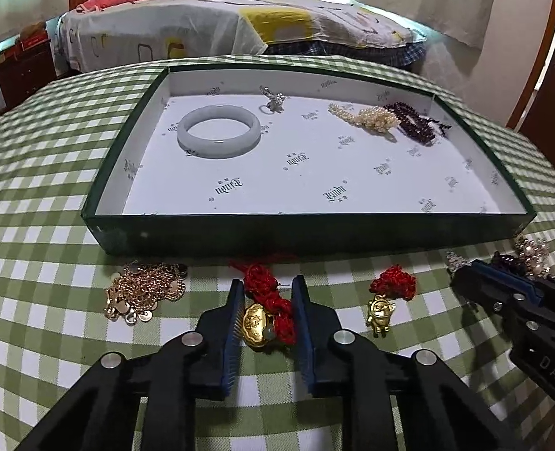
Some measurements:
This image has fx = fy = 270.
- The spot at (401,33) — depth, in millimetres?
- Looks like 1019 millimetres.
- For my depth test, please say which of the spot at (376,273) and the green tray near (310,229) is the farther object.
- The spot at (376,273) is the more distant one.
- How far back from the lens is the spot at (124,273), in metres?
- 0.125 metres from the camera.
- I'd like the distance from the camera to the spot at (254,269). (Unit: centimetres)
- 13.1 centimetres.
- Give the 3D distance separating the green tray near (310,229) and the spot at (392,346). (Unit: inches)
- About 3.0 inches apart.
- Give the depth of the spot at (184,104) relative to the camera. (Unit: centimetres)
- Roughly 24.4 centimetres from the viewpoint.
